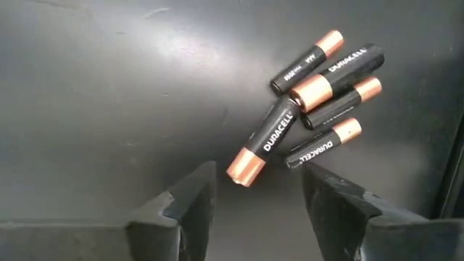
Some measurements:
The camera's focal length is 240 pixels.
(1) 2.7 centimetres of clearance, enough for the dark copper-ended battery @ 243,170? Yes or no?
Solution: Yes
